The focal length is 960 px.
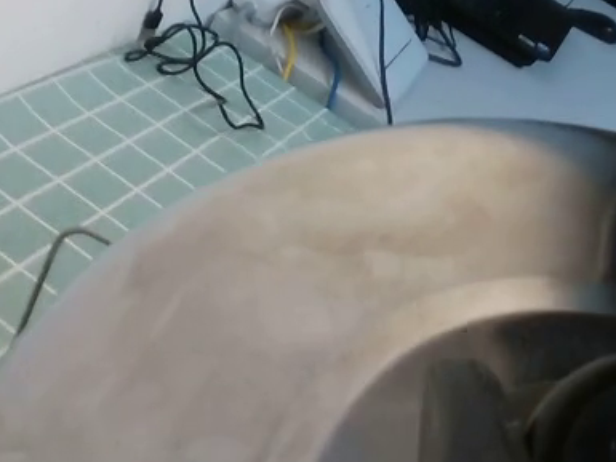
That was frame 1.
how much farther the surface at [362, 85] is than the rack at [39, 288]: 49.6 cm.
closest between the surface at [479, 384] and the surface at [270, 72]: The surface at [479, 384].
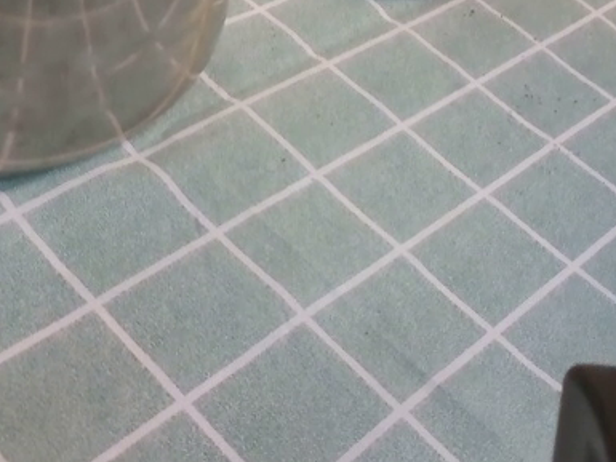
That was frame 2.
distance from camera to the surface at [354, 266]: 32.4 cm.
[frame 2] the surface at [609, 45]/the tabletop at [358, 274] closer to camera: The tabletop at [358, 274].
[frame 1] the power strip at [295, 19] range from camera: 115.4 cm.
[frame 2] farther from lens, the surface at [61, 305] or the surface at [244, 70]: The surface at [244, 70].
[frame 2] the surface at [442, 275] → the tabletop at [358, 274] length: 3.0 cm.
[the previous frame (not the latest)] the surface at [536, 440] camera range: 11.8 cm.
